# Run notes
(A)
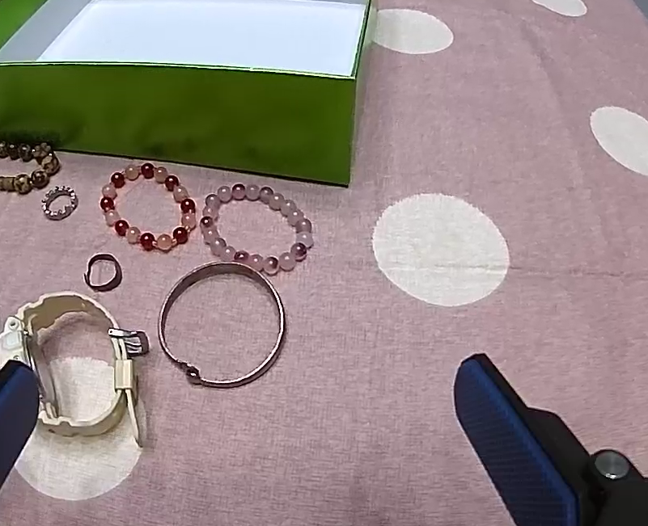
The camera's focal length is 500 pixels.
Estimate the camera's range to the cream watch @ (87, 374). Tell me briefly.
21.0 cm.
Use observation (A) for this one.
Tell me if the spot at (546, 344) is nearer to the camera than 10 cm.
no
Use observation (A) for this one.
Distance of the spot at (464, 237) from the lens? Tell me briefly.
About 25.7 cm from the camera.
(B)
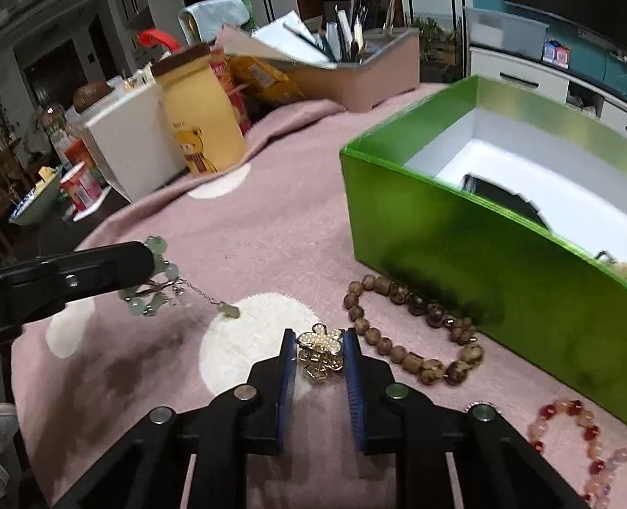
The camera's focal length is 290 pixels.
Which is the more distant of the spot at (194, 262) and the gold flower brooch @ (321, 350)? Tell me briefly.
My answer is the spot at (194, 262).
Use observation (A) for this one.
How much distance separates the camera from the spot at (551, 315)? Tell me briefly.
Somewhere near 23.2 cm.
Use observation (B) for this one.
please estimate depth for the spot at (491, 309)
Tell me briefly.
10.9 cm.
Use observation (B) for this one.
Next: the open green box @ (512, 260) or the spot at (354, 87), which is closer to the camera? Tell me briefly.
It's the open green box @ (512, 260).
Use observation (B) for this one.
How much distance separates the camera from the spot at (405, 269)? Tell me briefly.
The spot at (405, 269) sits about 14.0 cm away.
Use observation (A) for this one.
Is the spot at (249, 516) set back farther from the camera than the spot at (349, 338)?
no
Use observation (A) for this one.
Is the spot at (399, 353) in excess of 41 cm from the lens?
no
